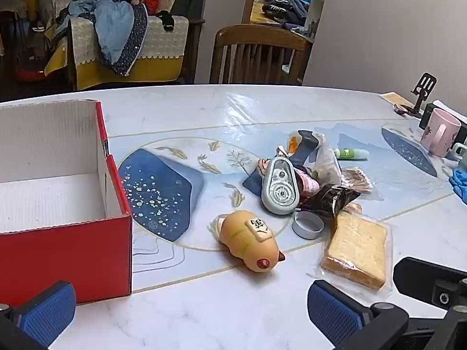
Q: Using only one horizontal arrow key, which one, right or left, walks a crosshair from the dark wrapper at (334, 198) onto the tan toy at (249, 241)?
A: Left
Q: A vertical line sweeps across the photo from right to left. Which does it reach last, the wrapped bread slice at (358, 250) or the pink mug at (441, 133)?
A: The wrapped bread slice
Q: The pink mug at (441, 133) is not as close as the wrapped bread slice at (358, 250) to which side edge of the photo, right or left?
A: Left
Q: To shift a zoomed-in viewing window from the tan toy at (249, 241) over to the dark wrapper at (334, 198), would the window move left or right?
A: Right
